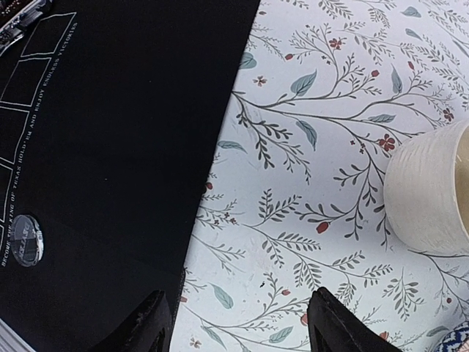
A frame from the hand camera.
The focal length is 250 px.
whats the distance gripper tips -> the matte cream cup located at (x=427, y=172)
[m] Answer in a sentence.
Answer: The matte cream cup located at (x=427, y=172) is located 0.134 m from the end effector's fingertips.
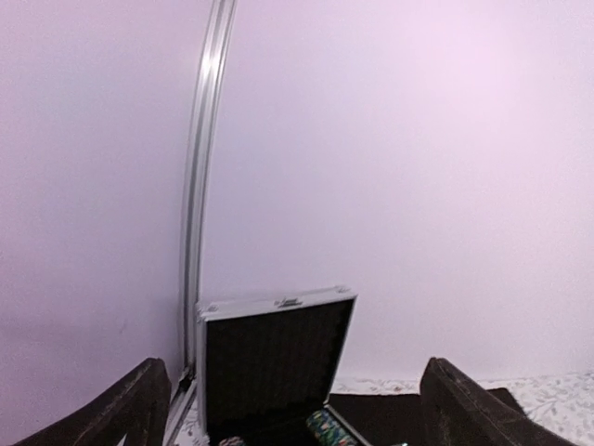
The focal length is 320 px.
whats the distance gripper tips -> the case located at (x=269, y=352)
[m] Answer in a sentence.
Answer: The case located at (x=269, y=352) is located 0.293 m from the end effector's fingertips.
